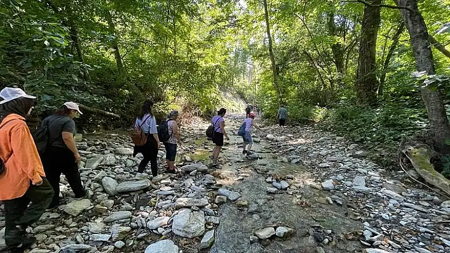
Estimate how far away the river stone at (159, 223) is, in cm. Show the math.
Endpoints: (147, 226), (170, 217)
Real size ≈ 39.8 cm
Size in the image = √((170 − 147)² + (226 − 217)²) = 25 px
Focal length ≈ 220 px
Distance = focal length × real size / size in the image = 220 × 39.8 / 25 = 350.2 cm
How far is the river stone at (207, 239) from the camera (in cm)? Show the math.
Endpoints: (213, 229), (202, 249)
Real size ≈ 32.4 cm
Size in the image = √((213 − 202)² + (249 − 229)²) = 23 px
Distance = focal length × real size / size in the image = 220 × 32.4 / 23 = 309.9 cm
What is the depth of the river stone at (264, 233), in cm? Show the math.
Endpoints: (255, 235), (275, 229)
Real size ≈ 30.9 cm
Size in the image = √((275 − 255)² + (235 − 229)²) = 21 px
Distance = focal length × real size / size in the image = 220 × 30.9 / 21 = 323.7 cm
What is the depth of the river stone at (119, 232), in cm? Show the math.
Endpoints: (110, 230), (131, 230)
Real size ≈ 31.2 cm
Size in the image = 131 − 110 = 21 px
Distance = focal length × real size / size in the image = 220 × 31.2 / 21 = 326.9 cm
